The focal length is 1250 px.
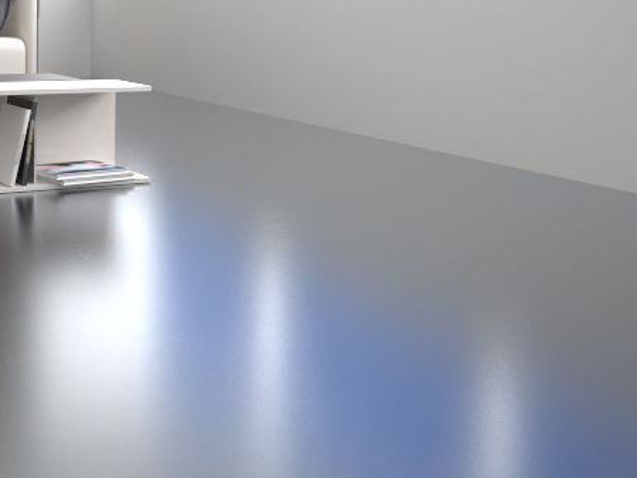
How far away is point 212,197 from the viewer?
3.81 m

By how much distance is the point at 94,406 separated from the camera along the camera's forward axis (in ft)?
6.45

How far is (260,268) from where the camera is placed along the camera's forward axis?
2904 millimetres

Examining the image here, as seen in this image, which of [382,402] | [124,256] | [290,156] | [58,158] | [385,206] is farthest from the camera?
[290,156]

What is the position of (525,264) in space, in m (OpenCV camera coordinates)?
(0.49, 0.06, 3.02)

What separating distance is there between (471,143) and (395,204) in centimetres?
114

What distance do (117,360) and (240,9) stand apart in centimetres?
440

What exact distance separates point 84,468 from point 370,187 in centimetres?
245

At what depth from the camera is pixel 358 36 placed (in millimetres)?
5437

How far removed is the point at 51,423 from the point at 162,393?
21 cm

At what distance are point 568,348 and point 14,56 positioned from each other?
3.88 metres

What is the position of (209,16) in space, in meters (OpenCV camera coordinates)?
(-0.59, -1.21, 6.69)

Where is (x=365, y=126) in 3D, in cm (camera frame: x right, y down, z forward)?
(20, -49, 545)

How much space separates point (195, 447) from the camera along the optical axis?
5.94 ft

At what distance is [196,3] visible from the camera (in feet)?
22.4

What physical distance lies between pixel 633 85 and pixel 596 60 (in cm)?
19

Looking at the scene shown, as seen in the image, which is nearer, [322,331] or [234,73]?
[322,331]

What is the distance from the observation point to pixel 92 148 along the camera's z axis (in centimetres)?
423

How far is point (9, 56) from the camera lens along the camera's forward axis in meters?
5.59

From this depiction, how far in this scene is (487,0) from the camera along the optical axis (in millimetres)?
4653

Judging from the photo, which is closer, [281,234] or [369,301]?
[369,301]

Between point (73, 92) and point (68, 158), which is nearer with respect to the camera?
point (73, 92)

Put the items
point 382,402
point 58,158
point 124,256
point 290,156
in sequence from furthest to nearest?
point 290,156 → point 58,158 → point 124,256 → point 382,402
